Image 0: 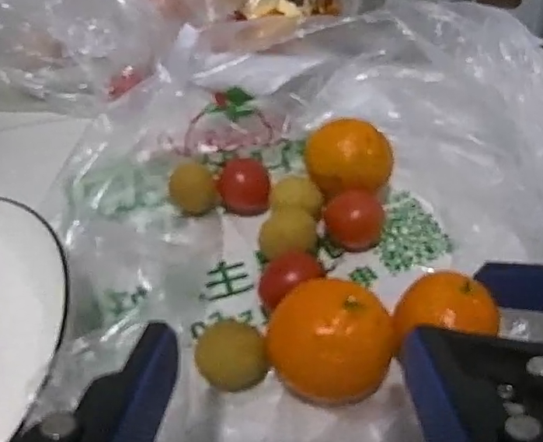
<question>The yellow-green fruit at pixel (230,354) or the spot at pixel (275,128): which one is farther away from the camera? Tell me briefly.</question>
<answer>The spot at pixel (275,128) is further away.</answer>
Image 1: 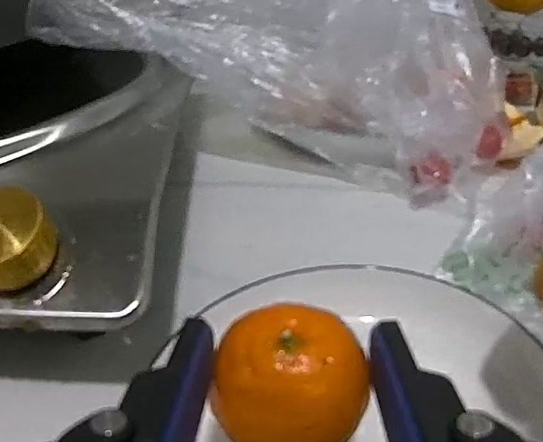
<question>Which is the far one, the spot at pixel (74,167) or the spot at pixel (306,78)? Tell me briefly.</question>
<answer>the spot at pixel (306,78)</answer>
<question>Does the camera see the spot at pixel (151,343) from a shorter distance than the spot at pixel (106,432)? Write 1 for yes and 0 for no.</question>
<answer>0</answer>
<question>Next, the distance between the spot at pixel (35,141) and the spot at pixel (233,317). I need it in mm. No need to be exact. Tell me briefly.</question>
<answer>About 146 millimetres.</answer>
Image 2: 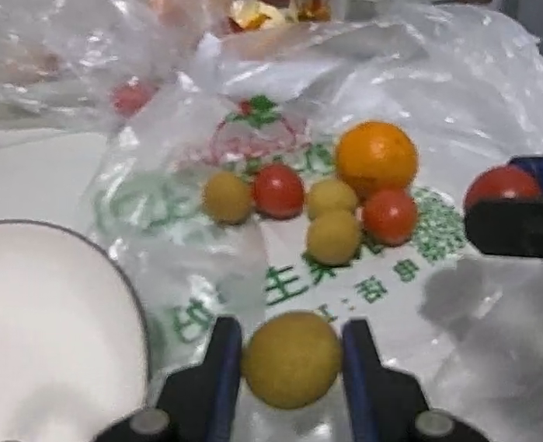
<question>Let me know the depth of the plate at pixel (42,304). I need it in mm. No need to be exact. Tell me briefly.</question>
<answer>Its depth is about 201 millimetres.</answer>
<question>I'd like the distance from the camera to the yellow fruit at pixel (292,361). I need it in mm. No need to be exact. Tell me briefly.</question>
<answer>About 110 millimetres from the camera.</answer>
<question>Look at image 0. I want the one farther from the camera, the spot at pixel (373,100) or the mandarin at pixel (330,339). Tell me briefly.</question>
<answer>The spot at pixel (373,100), it's more distant.</answer>
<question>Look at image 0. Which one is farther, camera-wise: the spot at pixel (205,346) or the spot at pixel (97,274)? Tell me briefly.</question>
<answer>the spot at pixel (97,274)</answer>
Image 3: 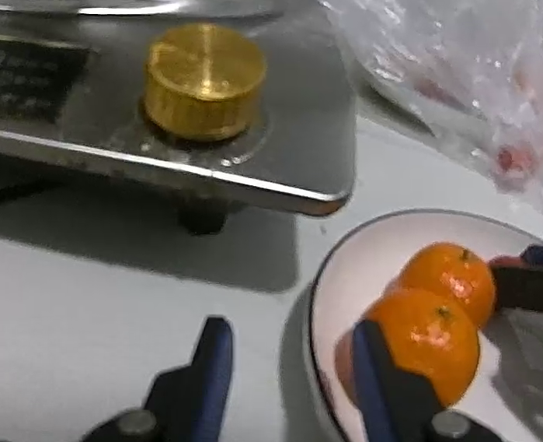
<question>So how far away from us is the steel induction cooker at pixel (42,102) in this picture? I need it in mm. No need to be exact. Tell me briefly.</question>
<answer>Somewhere near 150 millimetres.</answer>
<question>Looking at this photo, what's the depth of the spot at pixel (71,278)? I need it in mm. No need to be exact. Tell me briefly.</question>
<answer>Depth: 180 millimetres.</answer>
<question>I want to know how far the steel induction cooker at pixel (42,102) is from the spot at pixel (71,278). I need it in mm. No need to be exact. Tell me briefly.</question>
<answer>71 millimetres or so.</answer>
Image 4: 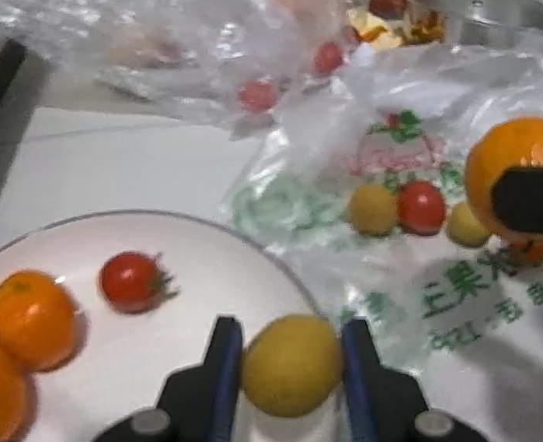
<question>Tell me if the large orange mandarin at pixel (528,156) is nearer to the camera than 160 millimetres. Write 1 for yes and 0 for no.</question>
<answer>1</answer>
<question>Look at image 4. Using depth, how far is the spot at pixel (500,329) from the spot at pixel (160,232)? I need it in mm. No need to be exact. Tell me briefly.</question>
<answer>Approximately 163 millimetres.</answer>
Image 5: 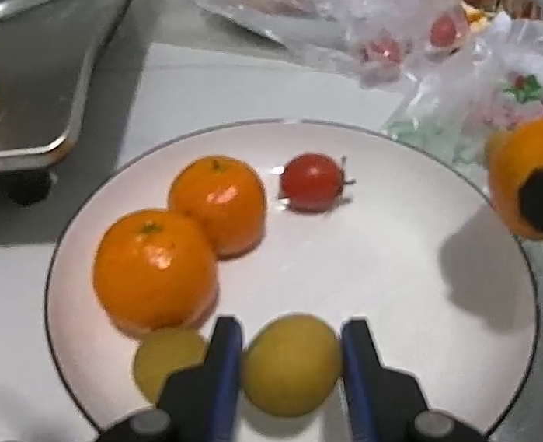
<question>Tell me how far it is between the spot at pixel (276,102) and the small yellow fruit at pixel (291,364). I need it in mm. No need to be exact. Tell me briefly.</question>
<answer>Estimated: 234 millimetres.</answer>
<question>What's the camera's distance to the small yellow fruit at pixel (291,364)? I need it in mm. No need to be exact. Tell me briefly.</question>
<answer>I'd estimate 108 millimetres.</answer>
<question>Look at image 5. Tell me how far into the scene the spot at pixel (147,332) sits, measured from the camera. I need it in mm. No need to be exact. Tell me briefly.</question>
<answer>Roughly 152 millimetres from the viewpoint.</answer>
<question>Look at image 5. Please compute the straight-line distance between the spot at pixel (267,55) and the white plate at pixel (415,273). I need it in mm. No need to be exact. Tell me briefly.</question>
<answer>That's roughly 245 millimetres.</answer>
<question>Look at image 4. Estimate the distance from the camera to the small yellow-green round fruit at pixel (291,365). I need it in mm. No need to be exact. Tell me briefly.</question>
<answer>I'd say 107 millimetres.</answer>
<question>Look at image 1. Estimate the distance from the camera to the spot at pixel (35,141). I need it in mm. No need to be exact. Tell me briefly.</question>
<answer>Close to 240 millimetres.</answer>
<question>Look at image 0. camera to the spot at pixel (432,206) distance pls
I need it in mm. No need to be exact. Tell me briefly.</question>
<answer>Approximately 245 millimetres.</answer>
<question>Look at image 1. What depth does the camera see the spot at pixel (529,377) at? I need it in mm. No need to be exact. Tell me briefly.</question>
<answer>179 millimetres, roughly.</answer>
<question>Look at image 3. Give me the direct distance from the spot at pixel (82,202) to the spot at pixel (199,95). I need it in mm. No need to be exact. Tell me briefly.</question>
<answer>It comes to 112 millimetres.</answer>
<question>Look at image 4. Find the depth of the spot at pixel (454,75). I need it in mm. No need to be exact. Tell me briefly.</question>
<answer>About 260 millimetres.</answer>
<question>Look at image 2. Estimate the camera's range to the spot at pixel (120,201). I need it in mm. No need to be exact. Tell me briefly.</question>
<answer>234 millimetres, roughly.</answer>
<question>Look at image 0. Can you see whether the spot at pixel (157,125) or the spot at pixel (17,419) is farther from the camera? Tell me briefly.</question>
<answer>The spot at pixel (157,125), it's more distant.</answer>
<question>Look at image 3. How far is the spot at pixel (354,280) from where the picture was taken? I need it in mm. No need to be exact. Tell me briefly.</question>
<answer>Estimated at 180 millimetres.</answer>
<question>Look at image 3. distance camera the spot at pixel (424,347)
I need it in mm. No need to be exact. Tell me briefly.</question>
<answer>Maybe 135 millimetres.</answer>
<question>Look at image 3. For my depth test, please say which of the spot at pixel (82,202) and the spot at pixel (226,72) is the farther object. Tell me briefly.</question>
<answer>the spot at pixel (82,202)</answer>
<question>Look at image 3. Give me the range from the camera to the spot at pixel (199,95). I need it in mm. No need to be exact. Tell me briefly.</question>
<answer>About 134 millimetres.</answer>
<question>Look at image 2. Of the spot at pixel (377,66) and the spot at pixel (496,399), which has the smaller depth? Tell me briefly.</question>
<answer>Should be the spot at pixel (496,399).</answer>
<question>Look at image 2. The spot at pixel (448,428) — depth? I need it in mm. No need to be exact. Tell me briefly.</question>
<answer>Looks like 75 millimetres.</answer>
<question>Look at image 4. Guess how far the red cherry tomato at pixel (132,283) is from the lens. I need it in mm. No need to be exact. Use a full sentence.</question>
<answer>The red cherry tomato at pixel (132,283) sits about 191 millimetres away.</answer>
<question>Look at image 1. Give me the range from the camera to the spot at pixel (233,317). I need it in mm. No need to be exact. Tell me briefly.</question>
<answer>213 millimetres or so.</answer>
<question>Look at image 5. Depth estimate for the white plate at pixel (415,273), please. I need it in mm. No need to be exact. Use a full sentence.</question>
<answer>The camera is 192 millimetres from the white plate at pixel (415,273).</answer>
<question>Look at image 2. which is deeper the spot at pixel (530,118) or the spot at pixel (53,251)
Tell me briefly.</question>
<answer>Probably the spot at pixel (530,118).</answer>
